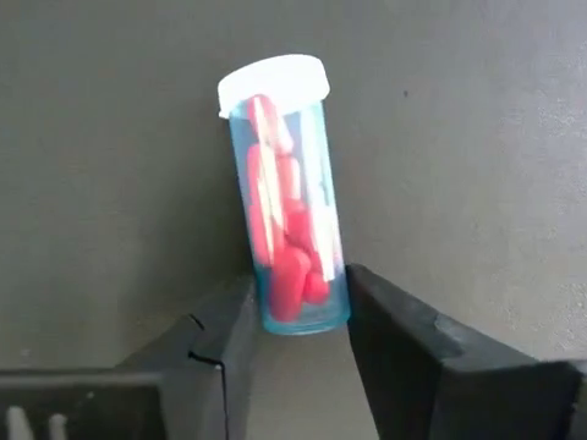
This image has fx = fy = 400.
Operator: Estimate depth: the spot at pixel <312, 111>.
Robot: About 99 millimeters
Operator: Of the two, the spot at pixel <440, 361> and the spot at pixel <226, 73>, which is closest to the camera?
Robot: The spot at pixel <440, 361>
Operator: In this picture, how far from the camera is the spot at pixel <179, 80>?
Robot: About 106 millimeters
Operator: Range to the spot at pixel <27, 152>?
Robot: About 97 millimeters
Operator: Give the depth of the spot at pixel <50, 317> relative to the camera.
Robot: About 97 millimeters
